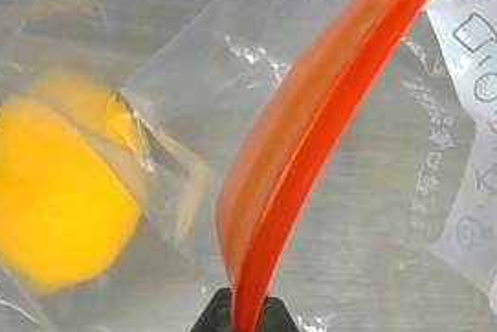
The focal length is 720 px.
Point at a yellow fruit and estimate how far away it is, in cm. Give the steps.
Location: (55, 211)
Edge pixels: (57, 72), (57, 288)
Apparent size = 288 − 72 = 216 px
Physical size ≈ 9.0 cm
Depth = focal length × physical size / apparent size = 720 × 9.0 / 216 = 30.0 cm
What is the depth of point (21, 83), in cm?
29.8
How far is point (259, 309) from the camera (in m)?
0.123
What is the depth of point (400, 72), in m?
0.330
